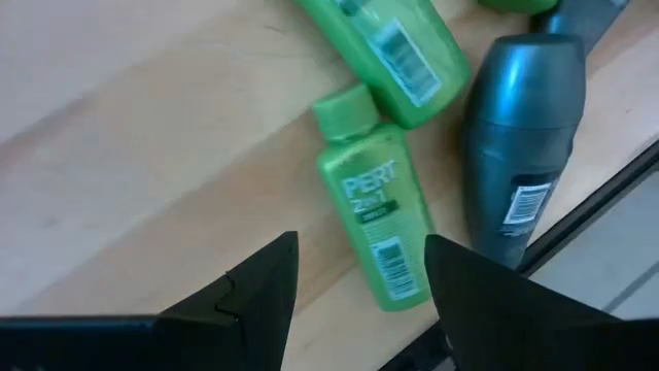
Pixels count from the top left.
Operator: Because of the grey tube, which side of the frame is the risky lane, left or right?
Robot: Right.
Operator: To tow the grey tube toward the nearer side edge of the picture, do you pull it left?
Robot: No.
